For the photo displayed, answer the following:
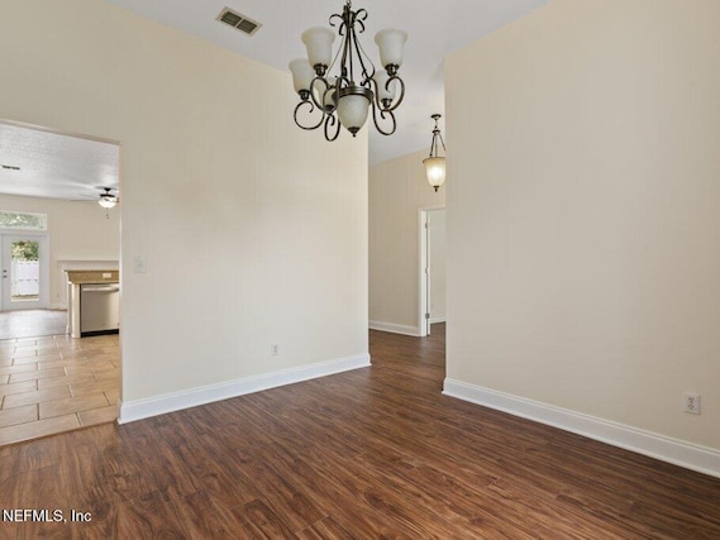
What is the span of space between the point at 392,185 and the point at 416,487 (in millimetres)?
5488

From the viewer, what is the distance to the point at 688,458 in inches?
89.8

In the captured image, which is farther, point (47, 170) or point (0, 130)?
point (47, 170)

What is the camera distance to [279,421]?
115 inches

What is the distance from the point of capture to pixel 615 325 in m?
2.57

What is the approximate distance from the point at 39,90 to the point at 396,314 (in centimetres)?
549

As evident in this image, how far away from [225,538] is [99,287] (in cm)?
613

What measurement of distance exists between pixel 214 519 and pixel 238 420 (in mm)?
1179

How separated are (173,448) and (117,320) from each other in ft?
16.6

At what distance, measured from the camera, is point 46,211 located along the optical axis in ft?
31.8

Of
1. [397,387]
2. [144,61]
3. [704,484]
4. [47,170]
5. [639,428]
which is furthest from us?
[47,170]

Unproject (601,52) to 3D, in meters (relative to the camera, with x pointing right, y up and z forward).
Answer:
(1.63, 1.47, 2.62)

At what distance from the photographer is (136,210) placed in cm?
294

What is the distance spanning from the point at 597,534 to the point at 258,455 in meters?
1.82

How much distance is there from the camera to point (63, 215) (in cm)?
992

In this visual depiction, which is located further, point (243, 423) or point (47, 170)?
point (47, 170)

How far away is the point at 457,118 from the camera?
3.49 meters

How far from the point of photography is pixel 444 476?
7.13 ft

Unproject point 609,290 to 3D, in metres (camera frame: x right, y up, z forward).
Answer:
(1.67, -0.14, 2.60)

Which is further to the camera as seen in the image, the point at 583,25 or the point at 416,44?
the point at 416,44

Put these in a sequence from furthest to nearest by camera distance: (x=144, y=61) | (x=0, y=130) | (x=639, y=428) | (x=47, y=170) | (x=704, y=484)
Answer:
(x=47, y=170)
(x=0, y=130)
(x=144, y=61)
(x=639, y=428)
(x=704, y=484)

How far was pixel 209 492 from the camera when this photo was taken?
201 cm

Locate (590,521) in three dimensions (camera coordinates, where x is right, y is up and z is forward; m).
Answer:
(1.07, -1.17, 1.80)
